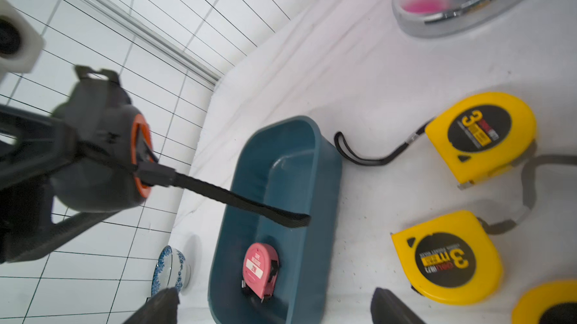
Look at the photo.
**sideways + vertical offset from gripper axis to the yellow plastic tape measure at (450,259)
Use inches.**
Right by 4.7 in / down by 1.0 in

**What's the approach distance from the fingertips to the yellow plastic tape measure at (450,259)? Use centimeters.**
4.9 cm

